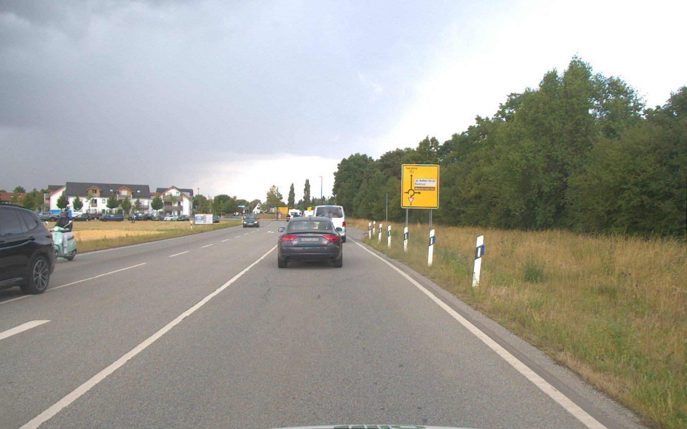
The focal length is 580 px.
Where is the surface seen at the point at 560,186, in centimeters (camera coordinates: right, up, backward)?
(1245, 137, -3411)

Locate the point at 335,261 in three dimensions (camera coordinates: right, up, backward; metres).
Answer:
(-0.38, -1.35, -16.19)

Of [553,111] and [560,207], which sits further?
[560,207]

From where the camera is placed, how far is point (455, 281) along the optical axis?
12.6m

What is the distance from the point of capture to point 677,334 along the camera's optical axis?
7.73 meters

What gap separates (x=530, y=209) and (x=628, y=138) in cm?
1044

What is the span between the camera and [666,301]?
1006 centimetres

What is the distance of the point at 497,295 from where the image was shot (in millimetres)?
10510

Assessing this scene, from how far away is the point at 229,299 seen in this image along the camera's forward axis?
33.9 ft

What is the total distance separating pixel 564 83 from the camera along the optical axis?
3335 centimetres

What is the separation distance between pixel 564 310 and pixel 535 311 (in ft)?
1.91

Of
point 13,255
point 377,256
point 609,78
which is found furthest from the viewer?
point 609,78

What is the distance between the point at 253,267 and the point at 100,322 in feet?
26.7

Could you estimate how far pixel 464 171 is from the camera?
50.8 m

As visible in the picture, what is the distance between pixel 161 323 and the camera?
8.05m

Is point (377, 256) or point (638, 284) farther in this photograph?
point (377, 256)

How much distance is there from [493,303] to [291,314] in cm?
333

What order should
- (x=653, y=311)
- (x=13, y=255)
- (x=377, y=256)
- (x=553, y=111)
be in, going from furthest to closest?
1. (x=553, y=111)
2. (x=377, y=256)
3. (x=13, y=255)
4. (x=653, y=311)

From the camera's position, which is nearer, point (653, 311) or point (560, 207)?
point (653, 311)

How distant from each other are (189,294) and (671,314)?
327 inches

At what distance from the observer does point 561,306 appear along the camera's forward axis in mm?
9721

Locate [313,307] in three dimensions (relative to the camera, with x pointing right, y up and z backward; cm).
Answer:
(-58, -149, -936)

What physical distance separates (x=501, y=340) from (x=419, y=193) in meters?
33.8
